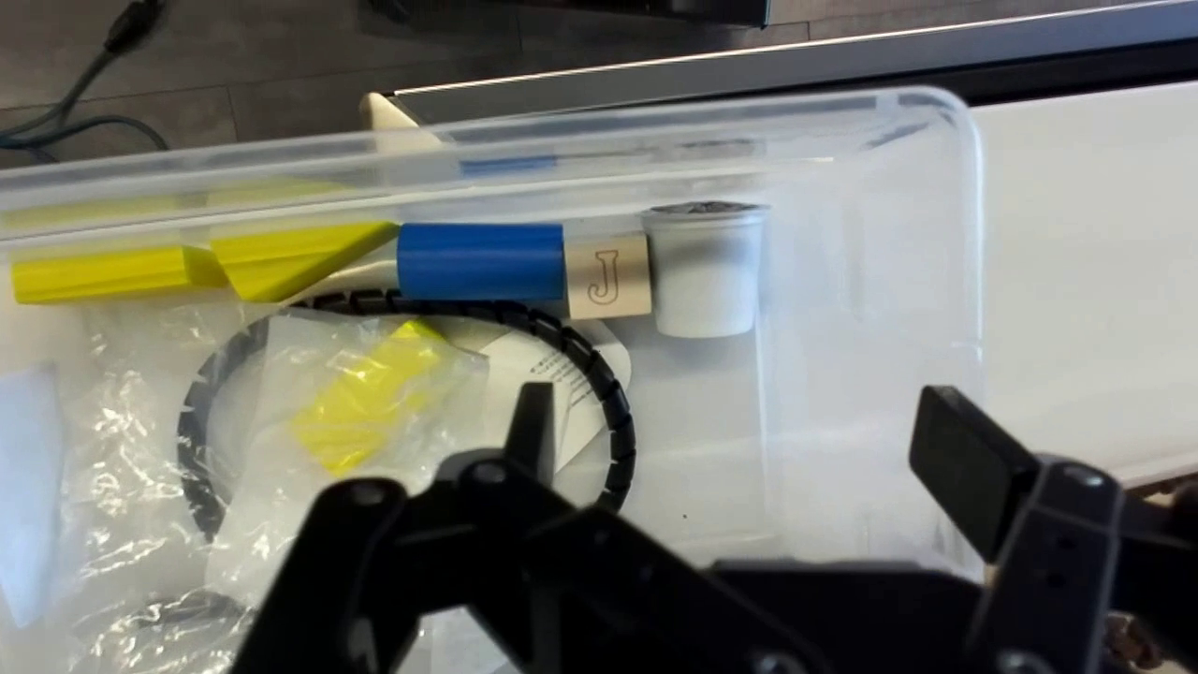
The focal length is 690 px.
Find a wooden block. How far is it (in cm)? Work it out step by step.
Position in the image: (607, 277)
Edges: (566, 274), (648, 269)
Span in the image = sqrt((648 - 566)^2 + (274 - 269)^2) = 82 px
Real span ≈ 3.1 cm
Distance from the camera = focal length * real span / span in the image = 690 * 3.1 / 82 = 26.1 cm
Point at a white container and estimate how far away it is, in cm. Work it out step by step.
Position in the image: (707, 277)
Edges: (704, 202), (704, 338)
Span in the image = 338 - 202 = 136 px
Real span ≈ 5.4 cm
Distance from the camera = focal length * real span / span in the image = 690 * 5.4 / 136 = 27.4 cm
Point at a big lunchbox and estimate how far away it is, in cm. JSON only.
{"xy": [871, 243], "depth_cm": 29.2}
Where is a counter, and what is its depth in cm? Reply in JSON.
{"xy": [1085, 233], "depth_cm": 29.8}
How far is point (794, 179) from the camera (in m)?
0.284
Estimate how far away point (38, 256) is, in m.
0.252
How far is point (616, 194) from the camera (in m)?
0.278
